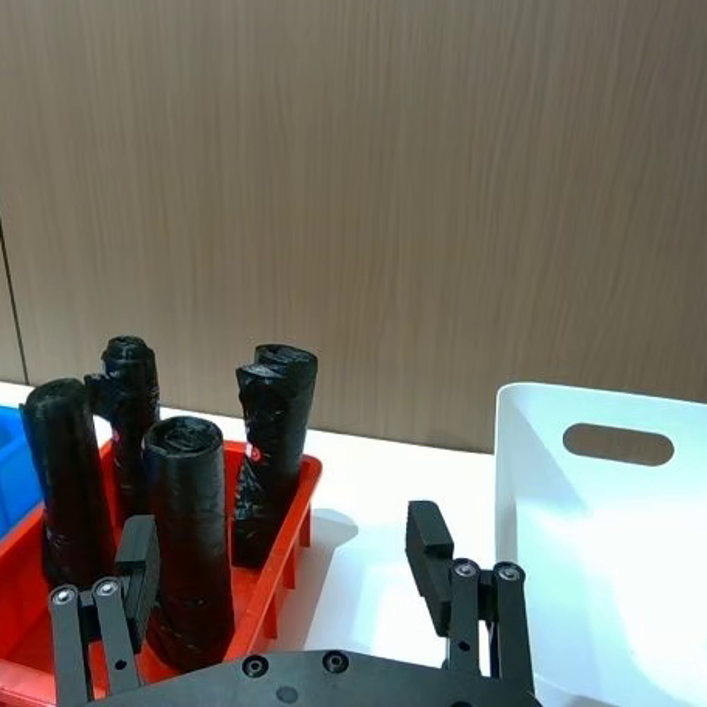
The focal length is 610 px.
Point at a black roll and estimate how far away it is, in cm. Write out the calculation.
Pixel: (79, 551)
Opposite edges: (42, 488), (101, 479)
Span in pixels = √((101 − 42)² + (488 − 479)²) = 60 px
Real span ≈ 3.6 cm
Depth = focal length × real span ÷ span in pixels = 610 × 3.6 ÷ 60 = 36.6 cm
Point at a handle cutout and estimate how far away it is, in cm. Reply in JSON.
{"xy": [586, 439], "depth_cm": 57.3}
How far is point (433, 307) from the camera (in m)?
0.577
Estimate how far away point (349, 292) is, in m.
0.598
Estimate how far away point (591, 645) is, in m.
0.395
